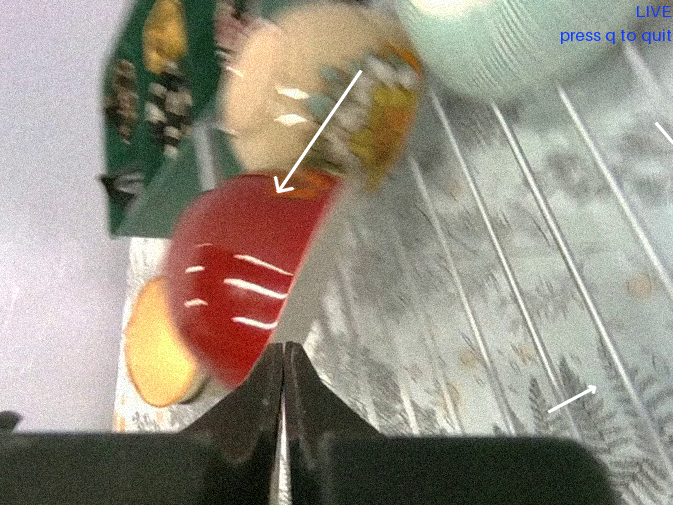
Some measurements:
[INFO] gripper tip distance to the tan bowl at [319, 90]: 0.13 meters.
